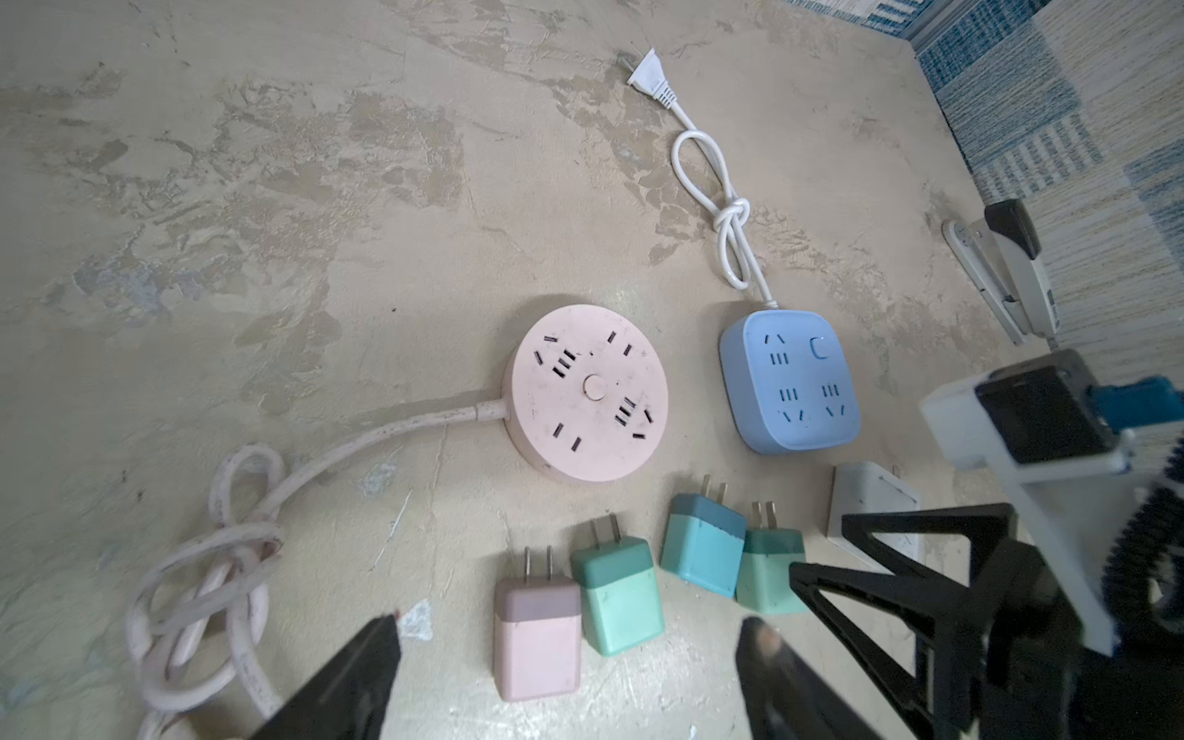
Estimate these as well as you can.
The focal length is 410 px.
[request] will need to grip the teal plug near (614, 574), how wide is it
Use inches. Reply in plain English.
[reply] Something like 1.7 in.
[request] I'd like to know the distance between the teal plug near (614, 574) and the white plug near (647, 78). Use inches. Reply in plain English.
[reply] Roughly 14.5 in.
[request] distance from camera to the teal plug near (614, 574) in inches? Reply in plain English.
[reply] Around 8.7 in.
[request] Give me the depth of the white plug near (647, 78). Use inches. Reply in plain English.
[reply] Approximately 14.2 in.
